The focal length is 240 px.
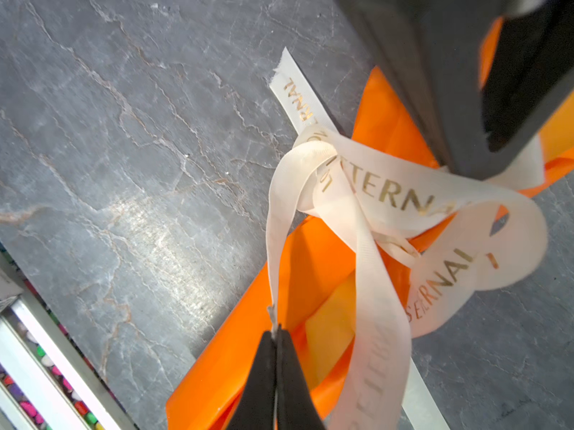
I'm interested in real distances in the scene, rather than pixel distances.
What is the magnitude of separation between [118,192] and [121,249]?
4.1 centimetres

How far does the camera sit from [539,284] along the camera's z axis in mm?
222

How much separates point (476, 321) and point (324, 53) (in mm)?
245

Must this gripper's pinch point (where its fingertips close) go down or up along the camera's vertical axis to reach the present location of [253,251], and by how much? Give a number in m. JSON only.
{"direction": "up", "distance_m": 0.021}

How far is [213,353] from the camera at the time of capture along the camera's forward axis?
0.146 metres

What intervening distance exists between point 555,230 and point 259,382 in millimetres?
286

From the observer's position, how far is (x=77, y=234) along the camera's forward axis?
0.581 feet

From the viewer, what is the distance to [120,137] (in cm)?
17.8

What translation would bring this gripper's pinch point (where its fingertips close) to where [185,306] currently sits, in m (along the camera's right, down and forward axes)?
(-0.074, 0.019, 0.092)

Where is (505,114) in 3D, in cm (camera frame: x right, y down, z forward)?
(6.8, -2.9, 7.8)

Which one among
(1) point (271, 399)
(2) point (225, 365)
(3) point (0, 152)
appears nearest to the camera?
(1) point (271, 399)

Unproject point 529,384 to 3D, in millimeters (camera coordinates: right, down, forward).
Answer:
(207, 136, 223)

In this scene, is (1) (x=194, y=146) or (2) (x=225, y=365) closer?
(2) (x=225, y=365)

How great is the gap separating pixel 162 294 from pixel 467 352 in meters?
0.256

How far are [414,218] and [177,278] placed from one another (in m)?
0.168

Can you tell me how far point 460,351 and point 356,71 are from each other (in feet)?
0.774

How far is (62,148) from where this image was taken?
0.571 feet

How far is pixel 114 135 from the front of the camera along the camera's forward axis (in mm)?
178

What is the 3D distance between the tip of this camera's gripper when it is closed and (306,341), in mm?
33

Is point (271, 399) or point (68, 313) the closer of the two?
point (271, 399)

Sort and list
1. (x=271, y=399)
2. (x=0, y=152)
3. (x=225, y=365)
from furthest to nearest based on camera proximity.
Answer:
(x=0, y=152)
(x=225, y=365)
(x=271, y=399)

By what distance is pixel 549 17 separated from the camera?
6.6 centimetres

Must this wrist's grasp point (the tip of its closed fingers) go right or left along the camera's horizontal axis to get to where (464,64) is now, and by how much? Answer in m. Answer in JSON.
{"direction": "right", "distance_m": 0.041}

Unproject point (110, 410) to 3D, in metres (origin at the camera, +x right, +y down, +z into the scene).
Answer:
(-0.138, 0.142, 0.185)

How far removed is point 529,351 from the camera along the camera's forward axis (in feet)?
0.730

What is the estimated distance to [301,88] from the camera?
0.634ft

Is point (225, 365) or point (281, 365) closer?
point (281, 365)
